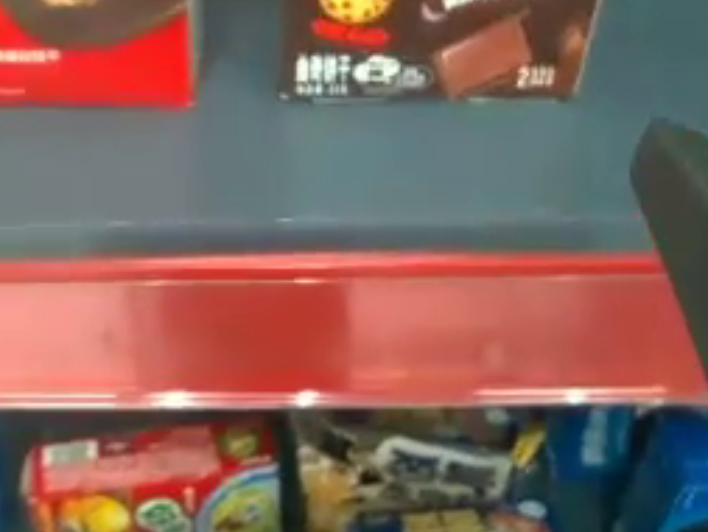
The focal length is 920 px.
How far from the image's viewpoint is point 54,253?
0.746ft

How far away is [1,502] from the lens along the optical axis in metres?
0.553

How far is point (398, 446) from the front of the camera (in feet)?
1.641

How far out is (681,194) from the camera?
0.121 metres

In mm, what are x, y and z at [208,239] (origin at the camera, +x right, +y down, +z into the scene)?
(-37, -7, 232)

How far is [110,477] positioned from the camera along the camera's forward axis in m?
0.514

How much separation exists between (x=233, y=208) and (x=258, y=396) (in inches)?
1.95

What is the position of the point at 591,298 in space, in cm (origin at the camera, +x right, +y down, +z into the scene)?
(5.7, 0.7, 23.9)

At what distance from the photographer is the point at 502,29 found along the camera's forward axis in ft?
0.854

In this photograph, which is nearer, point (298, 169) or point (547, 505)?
point (298, 169)

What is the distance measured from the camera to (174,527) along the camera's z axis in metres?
0.541

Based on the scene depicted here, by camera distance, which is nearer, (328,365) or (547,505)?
(328,365)

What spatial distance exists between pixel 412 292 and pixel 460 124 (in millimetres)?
60

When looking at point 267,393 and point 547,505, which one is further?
point 547,505

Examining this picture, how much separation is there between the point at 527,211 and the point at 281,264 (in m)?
0.065

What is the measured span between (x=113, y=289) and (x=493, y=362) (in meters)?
0.098

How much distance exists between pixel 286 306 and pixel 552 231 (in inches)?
2.74

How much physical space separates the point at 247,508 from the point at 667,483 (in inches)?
9.24

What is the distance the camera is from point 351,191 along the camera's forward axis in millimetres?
244

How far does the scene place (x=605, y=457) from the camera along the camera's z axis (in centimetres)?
62.3

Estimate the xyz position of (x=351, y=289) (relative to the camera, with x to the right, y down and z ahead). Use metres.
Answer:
(-0.002, 0.006, 0.231)
